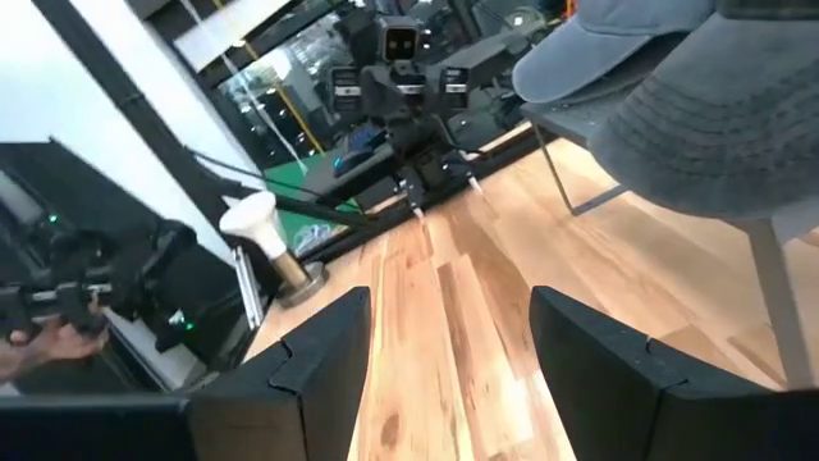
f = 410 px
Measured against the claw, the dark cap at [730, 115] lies right.
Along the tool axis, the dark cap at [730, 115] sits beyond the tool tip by five centimetres.
